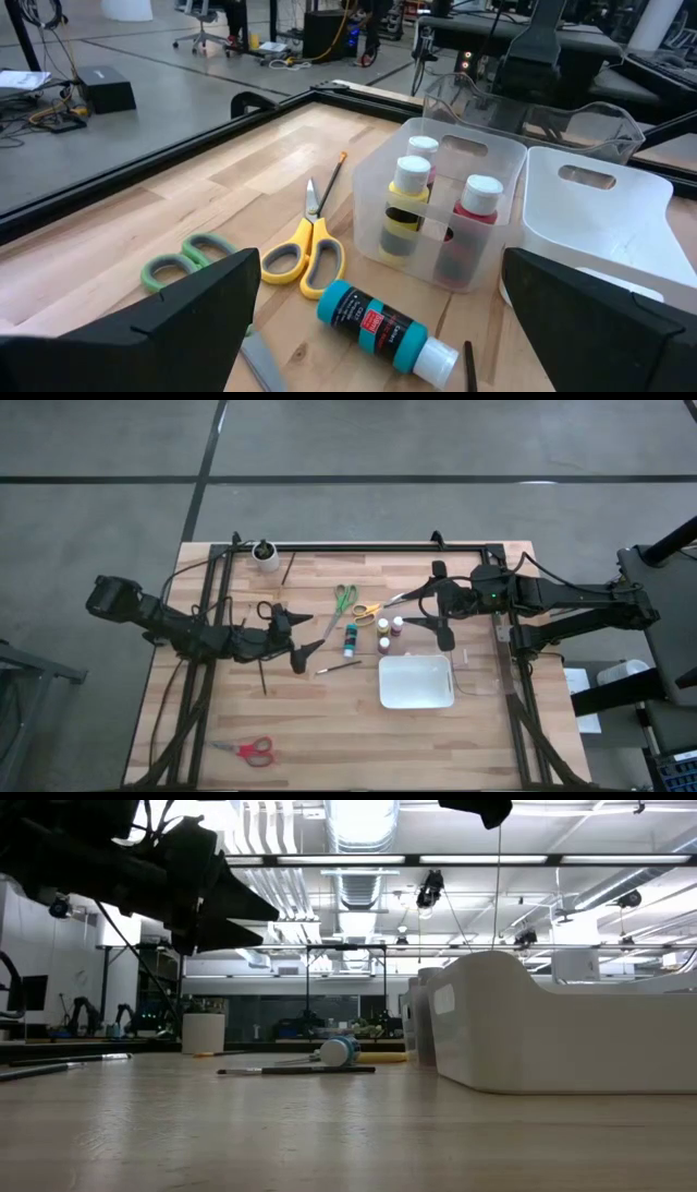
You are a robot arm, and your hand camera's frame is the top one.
1. How far would the fingers have to move in a straight line to touch the red bottle at 468,227 in cm? Digits only.
17.6
2. Q: lateral offset of the yellow-handled scissors at 307,253 from the end effector's fingertips. Report lengths in cm. Digits only. Positive means right.
-5.2
3. From the tips of the fingers, how far forward along the approach axis is the yellow-handled scissors at 307,253 in cm? Digits only.
19.7
